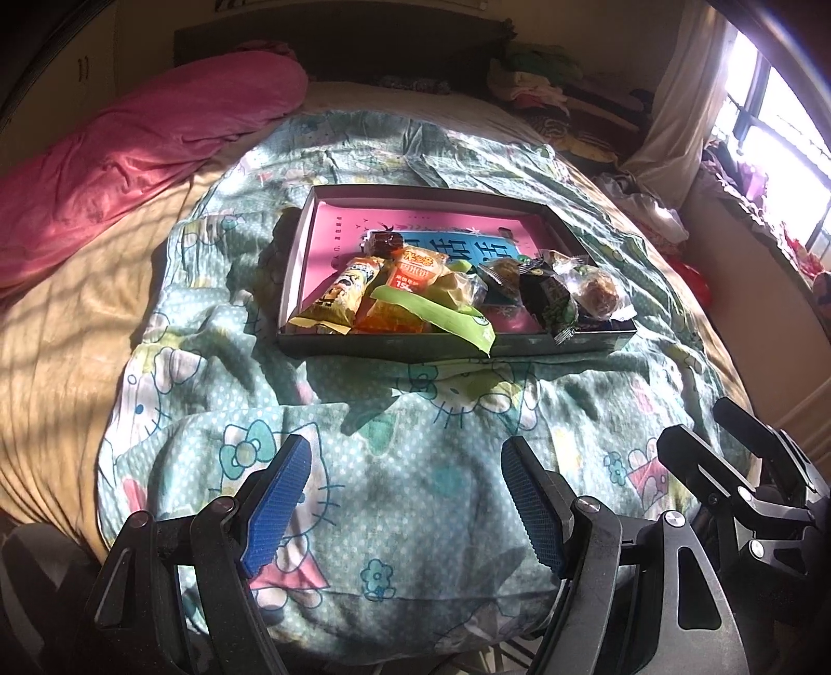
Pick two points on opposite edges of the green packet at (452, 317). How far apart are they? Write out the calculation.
Actual size ≈ 7.5 cm
Edge pixels: (385, 284), (494, 338)
Size in the image = √((494 - 385)² + (338 - 284)²) = 122 px
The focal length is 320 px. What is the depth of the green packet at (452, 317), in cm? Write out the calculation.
Distance from the camera = focal length × actual size / size in the image = 320 × 7.5 / 122 = 19.7 cm
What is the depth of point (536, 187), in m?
0.50
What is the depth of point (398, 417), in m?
0.20
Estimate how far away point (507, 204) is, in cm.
36.7
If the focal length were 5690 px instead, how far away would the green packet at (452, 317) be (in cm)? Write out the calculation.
Distance from the camera = focal length × actual size / size in the image = 5690 × 7.5 / 122 = 349.8 cm
